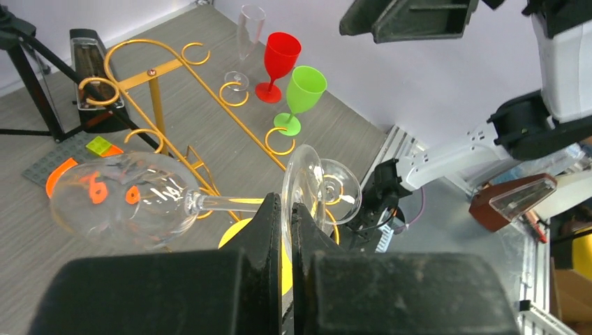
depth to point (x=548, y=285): 82.9 cm
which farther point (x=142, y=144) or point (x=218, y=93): point (x=218, y=93)
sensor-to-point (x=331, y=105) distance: 90.6 cm
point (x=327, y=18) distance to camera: 83.4 cm
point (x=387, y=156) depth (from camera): 86.9 cm
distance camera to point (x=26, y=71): 45.0 cm
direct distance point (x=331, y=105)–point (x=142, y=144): 52.9 cm
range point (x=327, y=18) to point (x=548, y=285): 96.1 cm
